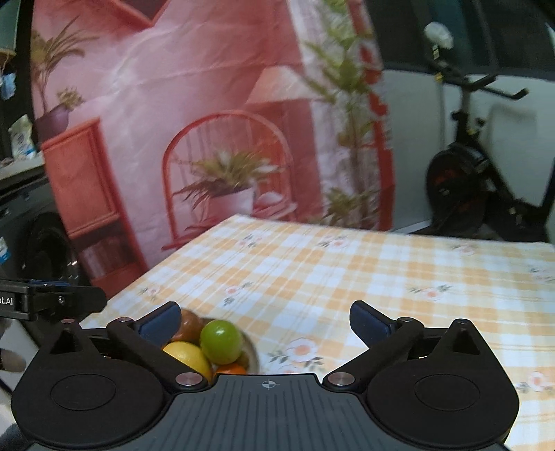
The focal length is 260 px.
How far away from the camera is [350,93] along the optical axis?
0.798 metres

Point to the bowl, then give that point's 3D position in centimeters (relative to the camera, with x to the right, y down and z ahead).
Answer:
(252, 354), at (-1.5, 12.6, 27.4)

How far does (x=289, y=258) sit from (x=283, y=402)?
17.52 inches

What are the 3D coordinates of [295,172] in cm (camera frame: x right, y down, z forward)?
(9.8, -23.4, 83.9)

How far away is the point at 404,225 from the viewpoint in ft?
4.818

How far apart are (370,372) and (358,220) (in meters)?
1.009

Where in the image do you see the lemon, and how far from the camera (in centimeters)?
(189, 357), 24.1 centimeters

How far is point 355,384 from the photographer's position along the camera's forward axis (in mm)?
55

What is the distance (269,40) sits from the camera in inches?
24.71

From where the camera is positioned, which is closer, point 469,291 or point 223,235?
point 469,291

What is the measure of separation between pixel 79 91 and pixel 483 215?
1.657 meters

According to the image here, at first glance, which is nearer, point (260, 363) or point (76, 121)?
point (260, 363)

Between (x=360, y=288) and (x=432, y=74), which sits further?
(x=432, y=74)

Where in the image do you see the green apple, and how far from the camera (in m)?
[221,342], 0.241 m

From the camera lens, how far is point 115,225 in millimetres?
660

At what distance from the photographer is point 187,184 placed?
71.7cm

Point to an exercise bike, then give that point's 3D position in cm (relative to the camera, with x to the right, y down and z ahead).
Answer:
(465,187), at (98.9, -27.2, 98.1)

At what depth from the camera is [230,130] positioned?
705mm

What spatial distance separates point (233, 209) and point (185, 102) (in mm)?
357

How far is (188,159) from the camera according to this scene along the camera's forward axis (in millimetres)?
691

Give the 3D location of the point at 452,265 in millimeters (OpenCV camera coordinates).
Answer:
(323, 39, 362)
